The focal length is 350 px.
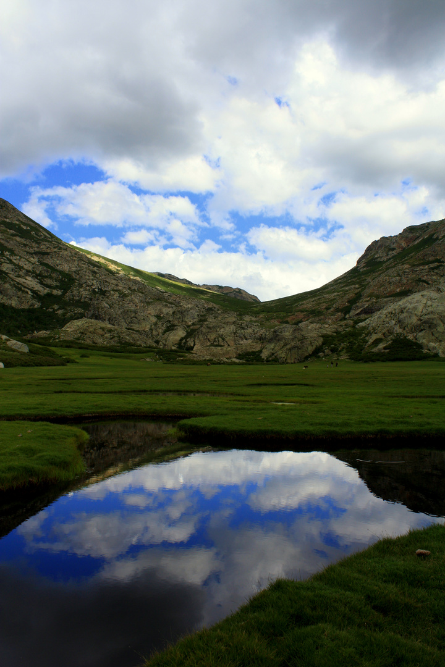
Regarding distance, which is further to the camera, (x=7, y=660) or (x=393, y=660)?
(x=7, y=660)

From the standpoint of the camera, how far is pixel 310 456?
89.5 feet

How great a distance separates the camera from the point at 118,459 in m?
25.5

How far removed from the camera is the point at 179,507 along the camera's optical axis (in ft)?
57.6

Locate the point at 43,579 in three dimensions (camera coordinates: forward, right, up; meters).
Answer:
(11.77, -6.00, -8.26)

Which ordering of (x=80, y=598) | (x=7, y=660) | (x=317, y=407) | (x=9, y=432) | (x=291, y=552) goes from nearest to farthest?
(x=7, y=660)
(x=80, y=598)
(x=291, y=552)
(x=9, y=432)
(x=317, y=407)

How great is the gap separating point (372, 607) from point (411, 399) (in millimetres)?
45989

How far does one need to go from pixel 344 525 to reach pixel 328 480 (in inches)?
243

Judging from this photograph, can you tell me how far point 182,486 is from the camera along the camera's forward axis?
2042 centimetres

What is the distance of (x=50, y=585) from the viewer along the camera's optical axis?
11469 mm

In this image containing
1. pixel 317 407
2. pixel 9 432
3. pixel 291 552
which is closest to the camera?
pixel 291 552

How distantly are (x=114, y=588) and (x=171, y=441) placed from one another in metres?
19.8

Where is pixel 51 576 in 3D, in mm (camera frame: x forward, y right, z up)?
(11945, -5814, -8274)

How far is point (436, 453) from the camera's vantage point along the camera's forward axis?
27250 mm

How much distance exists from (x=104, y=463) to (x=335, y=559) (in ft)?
56.8

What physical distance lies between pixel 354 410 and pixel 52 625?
35829 mm

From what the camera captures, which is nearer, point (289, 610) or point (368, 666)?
point (368, 666)

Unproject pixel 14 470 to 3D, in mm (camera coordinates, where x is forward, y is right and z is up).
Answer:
(19203, -11374, -7521)

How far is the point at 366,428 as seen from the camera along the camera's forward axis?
31922mm

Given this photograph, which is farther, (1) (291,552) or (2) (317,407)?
(2) (317,407)

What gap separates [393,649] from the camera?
7316 millimetres

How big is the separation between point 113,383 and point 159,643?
6137cm

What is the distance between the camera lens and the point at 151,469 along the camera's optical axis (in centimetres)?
2341
